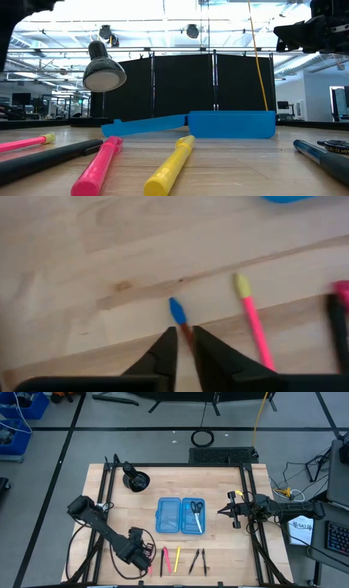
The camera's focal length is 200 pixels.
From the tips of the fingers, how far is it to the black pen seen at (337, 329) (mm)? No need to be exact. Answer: Straight-line range from the fingertips to the black pen seen at (337, 329): 162 mm.
